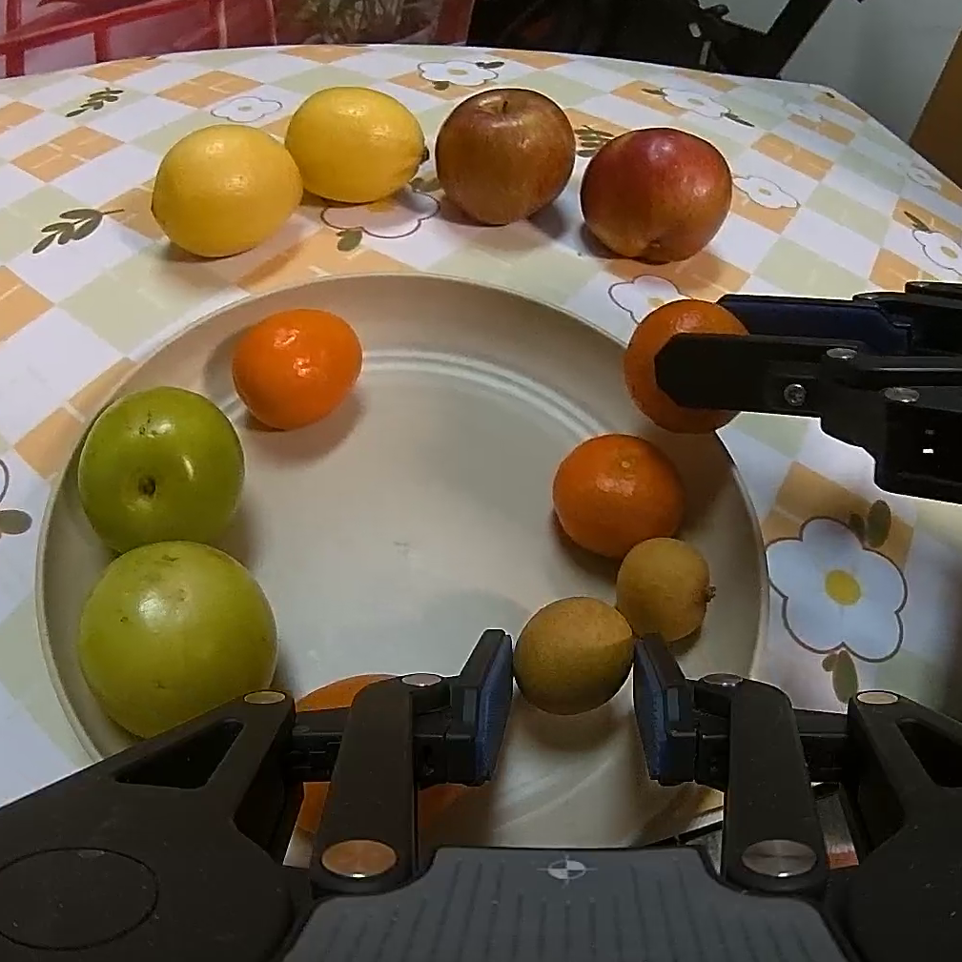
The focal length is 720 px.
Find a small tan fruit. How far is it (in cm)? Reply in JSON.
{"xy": [574, 646], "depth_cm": 14.6}
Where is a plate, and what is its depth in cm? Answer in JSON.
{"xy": [394, 526], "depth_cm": 20.0}
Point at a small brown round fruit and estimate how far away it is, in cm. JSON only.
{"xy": [505, 148], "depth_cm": 27.7}
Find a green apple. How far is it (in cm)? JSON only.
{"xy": [177, 625], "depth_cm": 12.6}
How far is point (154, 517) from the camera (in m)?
0.15
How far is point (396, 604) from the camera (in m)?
0.18
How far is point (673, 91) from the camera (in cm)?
49.6
